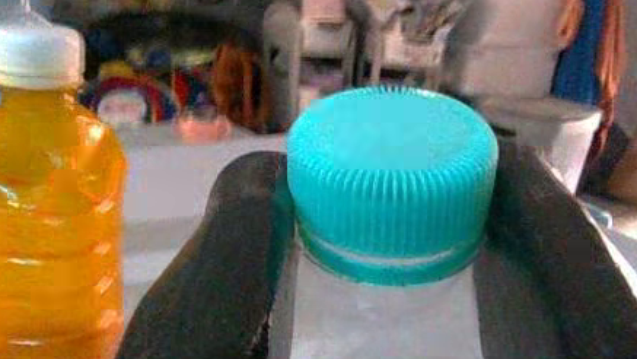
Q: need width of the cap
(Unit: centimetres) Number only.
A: 3
